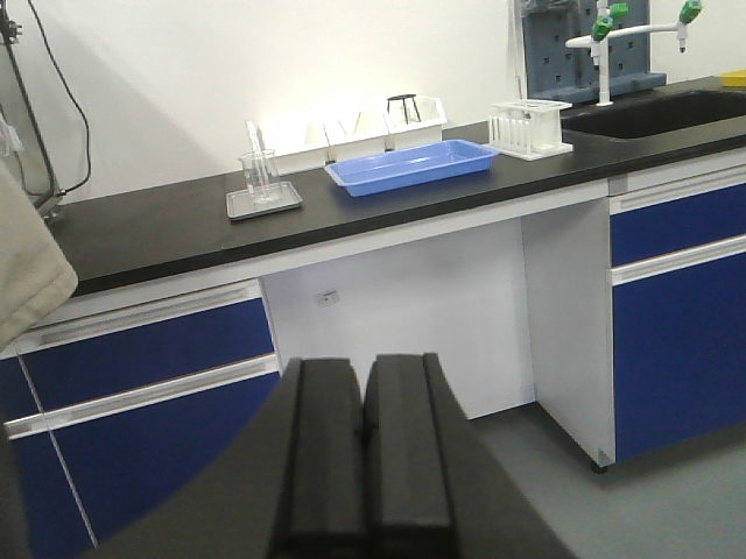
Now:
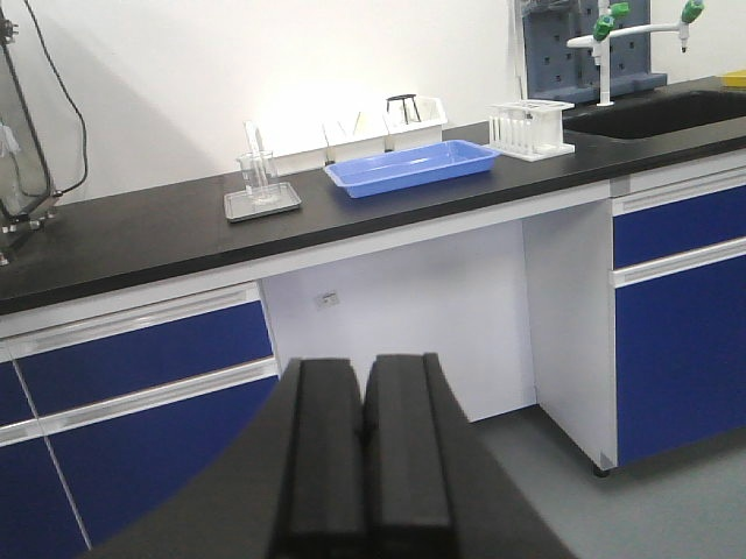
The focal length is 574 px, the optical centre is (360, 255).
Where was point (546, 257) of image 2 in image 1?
[544, 256]
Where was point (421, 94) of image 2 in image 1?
[421, 94]
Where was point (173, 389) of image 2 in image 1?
[175, 385]
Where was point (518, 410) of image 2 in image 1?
[516, 408]
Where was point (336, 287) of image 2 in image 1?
[337, 284]
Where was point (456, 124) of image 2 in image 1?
[456, 123]
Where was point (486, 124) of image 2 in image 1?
[485, 123]
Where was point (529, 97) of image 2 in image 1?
[529, 97]
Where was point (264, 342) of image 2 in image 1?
[265, 339]
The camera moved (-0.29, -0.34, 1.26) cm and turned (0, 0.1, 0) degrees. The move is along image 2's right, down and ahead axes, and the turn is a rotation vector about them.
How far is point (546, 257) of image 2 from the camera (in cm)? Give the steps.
Match in image 1: (544, 256)
Lens distortion: small
Corrected for the turn = (544, 256) rotated by (0, -0.1, 0) degrees = (543, 256)
Disparity in x = 543 - 546 = -3 px, too small to triangulate
Estimated depth ~ 136.9 cm
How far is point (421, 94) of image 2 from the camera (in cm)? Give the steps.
Match in image 1: (421, 94)
Lens distortion: small
Corrected for the turn = (421, 94) rotated by (0, -0.1, 0) degrees = (420, 94)
Disparity in x = 420 - 421 = -1 px, too small to triangulate
Estimated depth ~ 167.5 cm
